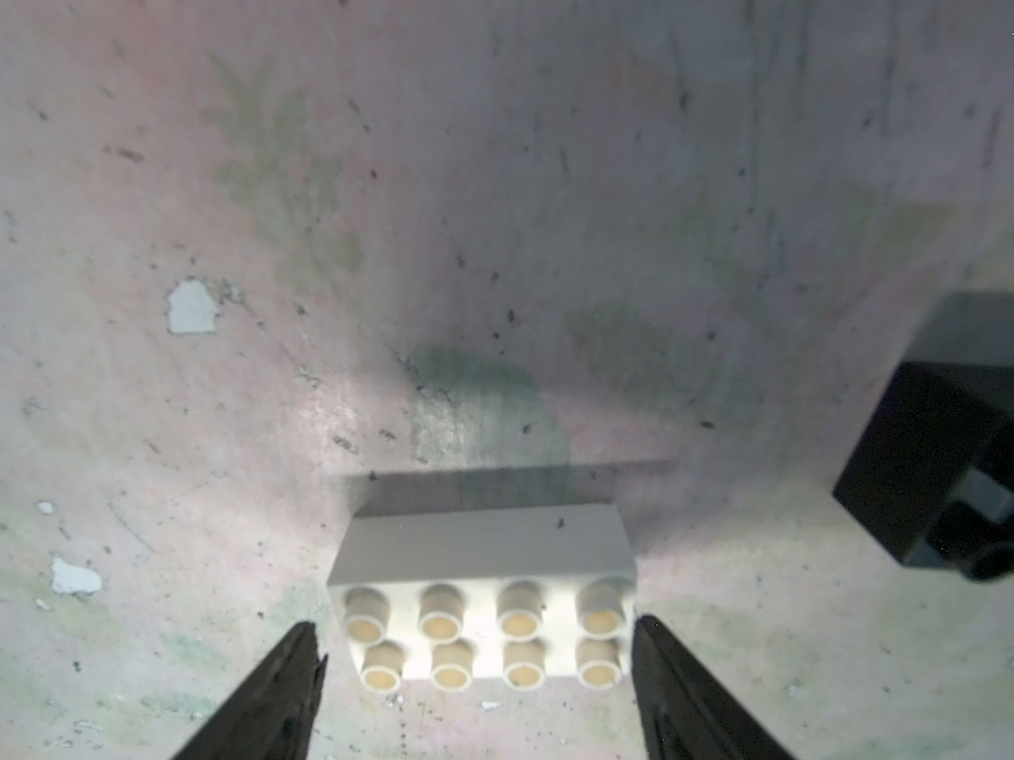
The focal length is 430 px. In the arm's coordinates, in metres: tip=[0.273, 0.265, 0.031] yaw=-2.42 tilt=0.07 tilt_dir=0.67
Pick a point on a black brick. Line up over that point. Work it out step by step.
Black brick: pixel (959, 446)
Going straight down, the gripper lands at: (468, 635)
Gap right in the picture ≈ 0.083 m
Gap up in the picture ≈ 0.049 m
Picture right, in the arm's axes = (cos(yaw), sin(yaw)) = (cos(-2.42), sin(-2.42)) = (-0.751, -0.661)
Picture up, in the arm's axes = (-sin(yaw), cos(yaw)) = (0.661, -0.751)
Move = gap right × picture right + gap up × picture up = 0.083 × (-0.751, -0.661) + 0.049 × (0.661, -0.751) = (-0.030, -0.092) m
Goal = tip + move = (0.273, 0.265) + (-0.030, -0.092) = (0.243, 0.173) m
Length of the move = √((-0.030)² + (-0.092)²) = 0.097 m
Lined up to begin with (within 0.02 m)? 0.097 ≥ 0.02, so no
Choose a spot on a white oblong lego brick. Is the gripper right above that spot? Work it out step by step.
White oblong lego brick: pixel (483, 592)
Going straight down, the gripper lands at: (468, 635)
Gap right in the picture ≈ 0.003 m
Gap up in the picture ≈ 0.014 m
Picture right, in the arm's axes = (cos(yaw), sin(yaw)) = (cos(-2.42), sin(-2.42)) = (-0.751, -0.661)
Picture up, in the arm's axes = (-sin(yaw), cos(yaw)) = (0.661, -0.751)
Move = gap right × picture right + gap up × picture up = 0.003 × (-0.751, -0.661) + 0.014 × (0.661, -0.751) = (0.007, -0.012) m
Goal = tip + move = (0.273, 0.265) + (0.007, -0.012) = (0.280, 0.253) m
Length of the move = √(0.007² + (-0.012)²) = 0.014 m
Lined up (within 0.02 m)? 0.014 < 0.02, so yes
